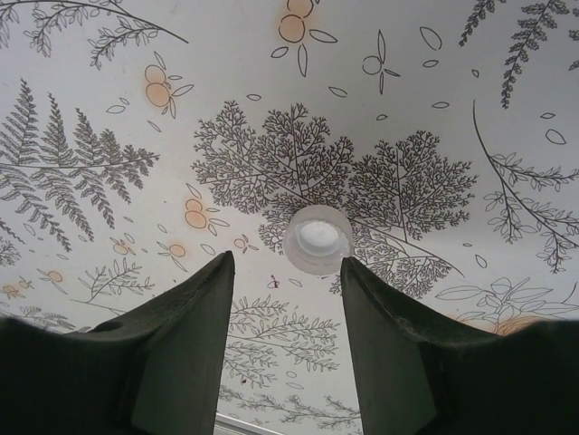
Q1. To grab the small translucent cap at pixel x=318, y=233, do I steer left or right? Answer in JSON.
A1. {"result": "right"}

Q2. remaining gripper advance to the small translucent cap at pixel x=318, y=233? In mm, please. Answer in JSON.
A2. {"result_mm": 18}

